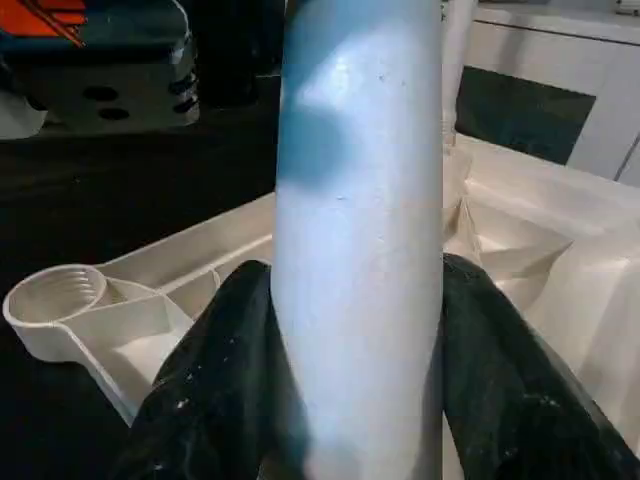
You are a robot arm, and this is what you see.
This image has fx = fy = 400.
Depth estimate for the surface at (x=333, y=192), please. (Unit: m)
0.083 metres

Depth estimate for the surface at (x=306, y=207), please. (Unit: m)
0.086 metres

Depth estimate for the surface at (x=362, y=391), please. (Unit: m)
0.076 metres

Depth estimate for the surface at (x=385, y=119), please. (Unit: m)
0.084 metres

Depth estimate for the surface at (x=354, y=459), please. (Unit: m)
0.076 metres

Depth estimate for the surface at (x=400, y=382), please. (Unit: m)
0.078 metres

